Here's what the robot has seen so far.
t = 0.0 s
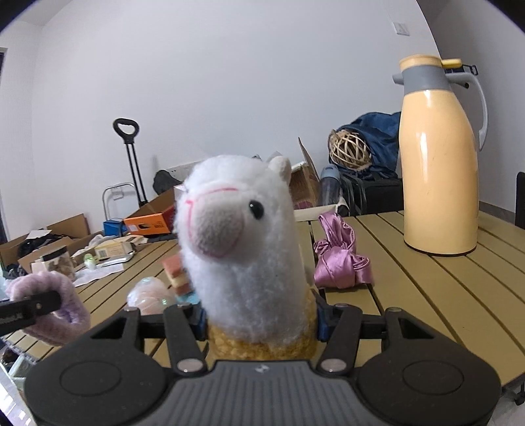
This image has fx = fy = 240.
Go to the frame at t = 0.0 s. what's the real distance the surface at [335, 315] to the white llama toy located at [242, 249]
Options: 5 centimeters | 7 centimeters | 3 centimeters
5 centimeters
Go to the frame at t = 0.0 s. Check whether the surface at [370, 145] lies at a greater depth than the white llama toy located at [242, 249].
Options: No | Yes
Yes
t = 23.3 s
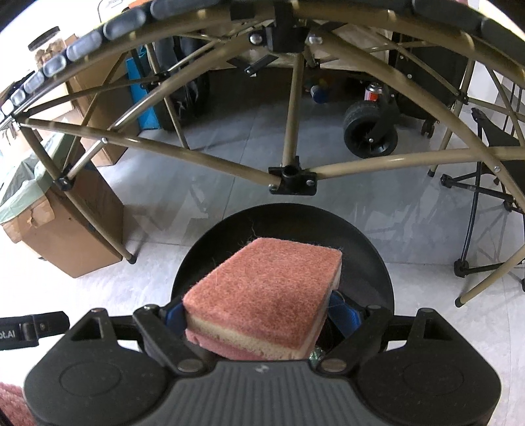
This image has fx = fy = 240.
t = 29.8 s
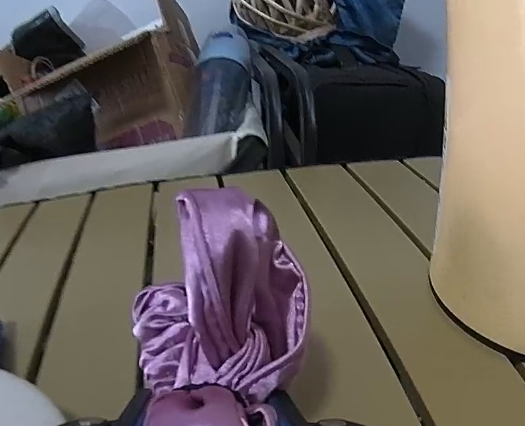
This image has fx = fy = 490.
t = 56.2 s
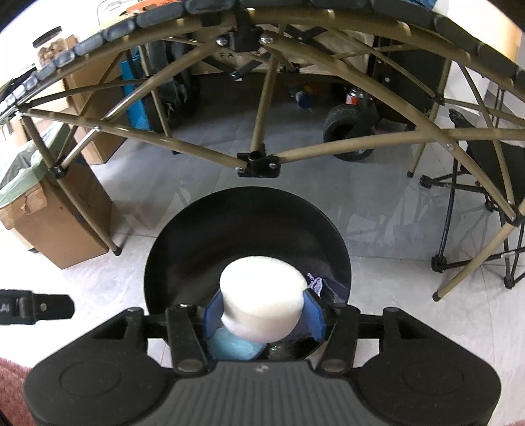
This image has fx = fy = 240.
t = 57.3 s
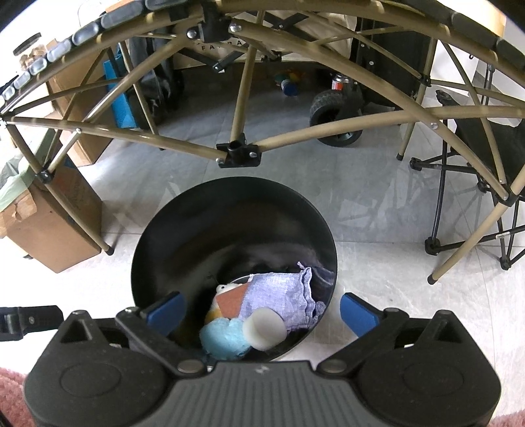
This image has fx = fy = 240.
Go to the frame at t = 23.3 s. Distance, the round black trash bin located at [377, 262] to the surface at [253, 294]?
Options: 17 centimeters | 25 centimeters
17 centimeters
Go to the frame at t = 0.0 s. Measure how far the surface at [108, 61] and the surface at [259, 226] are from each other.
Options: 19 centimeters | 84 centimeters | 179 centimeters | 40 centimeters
179 centimeters
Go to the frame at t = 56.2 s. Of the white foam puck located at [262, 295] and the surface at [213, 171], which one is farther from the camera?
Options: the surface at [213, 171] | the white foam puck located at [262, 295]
the surface at [213, 171]
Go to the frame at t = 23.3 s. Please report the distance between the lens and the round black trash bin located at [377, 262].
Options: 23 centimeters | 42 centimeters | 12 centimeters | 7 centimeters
23 centimeters
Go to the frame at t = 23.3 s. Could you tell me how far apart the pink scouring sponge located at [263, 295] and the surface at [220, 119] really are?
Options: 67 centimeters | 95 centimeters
95 centimeters
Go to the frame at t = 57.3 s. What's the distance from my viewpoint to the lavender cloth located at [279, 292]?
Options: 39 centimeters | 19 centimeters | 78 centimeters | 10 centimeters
39 centimeters
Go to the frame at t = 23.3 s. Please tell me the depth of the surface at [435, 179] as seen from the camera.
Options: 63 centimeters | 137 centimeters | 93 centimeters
63 centimeters
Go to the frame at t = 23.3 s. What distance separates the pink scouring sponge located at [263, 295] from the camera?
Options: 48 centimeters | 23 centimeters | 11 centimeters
11 centimeters
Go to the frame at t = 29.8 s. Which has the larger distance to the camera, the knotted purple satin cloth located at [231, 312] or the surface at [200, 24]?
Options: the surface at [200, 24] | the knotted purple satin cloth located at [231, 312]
the surface at [200, 24]
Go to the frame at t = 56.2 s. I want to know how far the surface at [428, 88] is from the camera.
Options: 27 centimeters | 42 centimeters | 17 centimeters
42 centimeters
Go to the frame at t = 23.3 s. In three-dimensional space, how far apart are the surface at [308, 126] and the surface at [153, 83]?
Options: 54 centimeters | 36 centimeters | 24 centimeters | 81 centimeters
54 centimeters
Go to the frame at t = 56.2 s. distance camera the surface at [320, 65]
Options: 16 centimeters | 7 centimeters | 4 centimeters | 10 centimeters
16 centimeters
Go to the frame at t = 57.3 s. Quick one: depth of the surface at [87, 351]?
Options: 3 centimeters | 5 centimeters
5 centimeters
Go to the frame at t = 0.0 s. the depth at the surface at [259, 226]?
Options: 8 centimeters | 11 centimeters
8 centimeters
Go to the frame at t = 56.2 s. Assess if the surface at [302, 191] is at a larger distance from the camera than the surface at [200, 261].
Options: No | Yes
Yes
